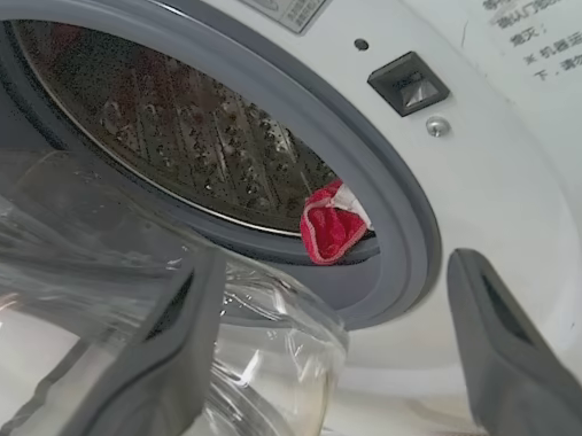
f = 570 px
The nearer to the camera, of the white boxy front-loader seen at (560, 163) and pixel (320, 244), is the white boxy front-loader seen at (560, 163).
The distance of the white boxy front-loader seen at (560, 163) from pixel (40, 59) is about 40.1cm.
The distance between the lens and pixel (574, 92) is 15.7cm.
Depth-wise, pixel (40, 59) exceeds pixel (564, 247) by 20.7cm.
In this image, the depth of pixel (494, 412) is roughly 8.2cm.
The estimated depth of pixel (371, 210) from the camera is 27.3cm.
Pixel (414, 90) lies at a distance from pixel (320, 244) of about 25.7cm.
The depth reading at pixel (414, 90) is 20.3cm.
